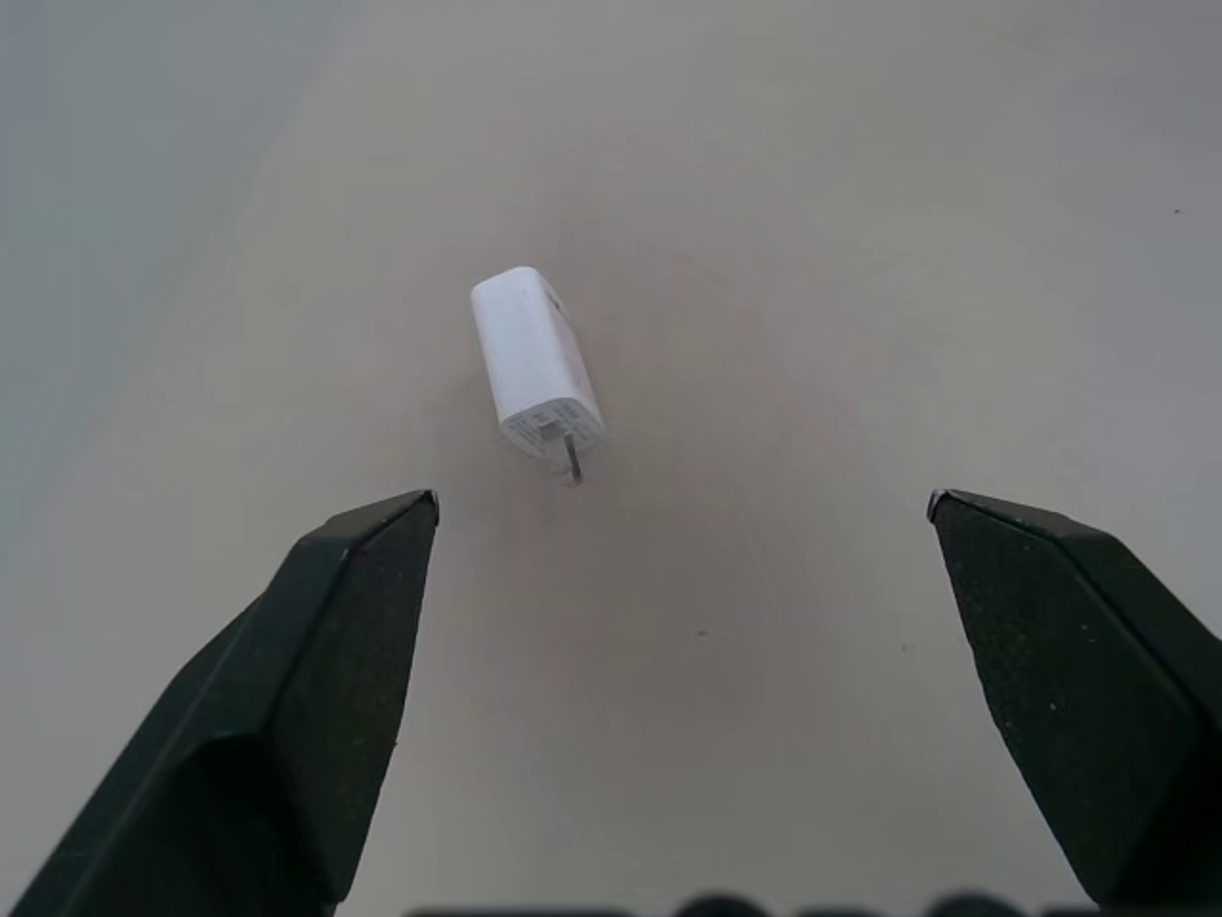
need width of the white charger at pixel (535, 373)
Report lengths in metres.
0.025 m.
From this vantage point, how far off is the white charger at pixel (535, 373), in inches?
7.1 in.
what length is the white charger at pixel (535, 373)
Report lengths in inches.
2.1 in.
